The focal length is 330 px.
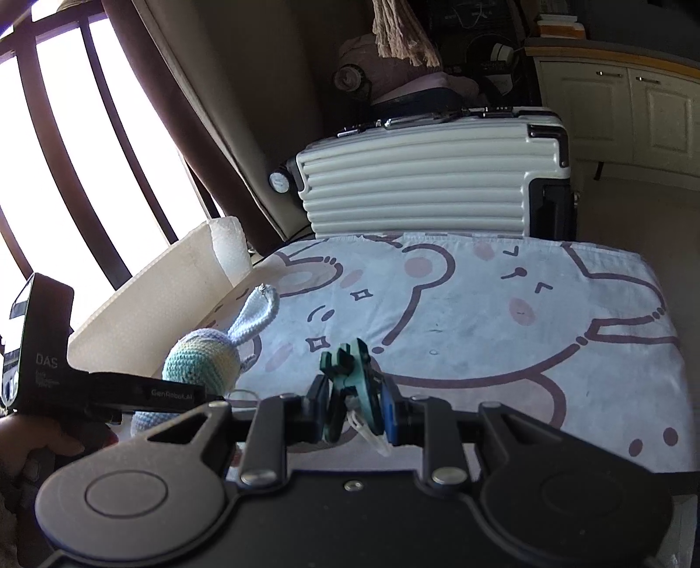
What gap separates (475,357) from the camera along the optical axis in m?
0.318

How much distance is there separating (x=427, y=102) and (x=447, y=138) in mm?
238

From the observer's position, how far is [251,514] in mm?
44

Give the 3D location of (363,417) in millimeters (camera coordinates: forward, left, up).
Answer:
(117, -3, -43)

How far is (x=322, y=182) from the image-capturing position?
56.3 cm

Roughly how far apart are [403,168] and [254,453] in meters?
0.494

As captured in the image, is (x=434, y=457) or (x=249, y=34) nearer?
(x=434, y=457)

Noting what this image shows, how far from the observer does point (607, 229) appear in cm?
68.4

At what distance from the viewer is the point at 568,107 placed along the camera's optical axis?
82.5 centimetres

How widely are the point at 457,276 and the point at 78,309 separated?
26.36 inches

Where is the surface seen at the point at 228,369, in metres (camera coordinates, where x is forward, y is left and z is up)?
(0.266, 0.113, -0.058)

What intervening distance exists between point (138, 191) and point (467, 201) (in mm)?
631

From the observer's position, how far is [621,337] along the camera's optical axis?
0.265 meters

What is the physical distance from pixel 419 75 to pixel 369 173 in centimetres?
39.9

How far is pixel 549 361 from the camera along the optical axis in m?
0.282

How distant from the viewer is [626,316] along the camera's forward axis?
281 millimetres

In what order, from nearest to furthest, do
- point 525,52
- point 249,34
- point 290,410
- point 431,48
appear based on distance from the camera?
point 290,410 → point 431,48 → point 249,34 → point 525,52

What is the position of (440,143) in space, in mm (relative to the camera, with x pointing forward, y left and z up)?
(425, -121, 234)

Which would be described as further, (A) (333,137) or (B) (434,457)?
(A) (333,137)

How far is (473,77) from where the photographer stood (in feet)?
2.664

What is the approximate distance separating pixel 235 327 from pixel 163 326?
12.14 inches

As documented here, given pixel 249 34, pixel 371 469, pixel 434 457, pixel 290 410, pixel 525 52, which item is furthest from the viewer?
pixel 525 52

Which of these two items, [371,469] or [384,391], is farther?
[371,469]
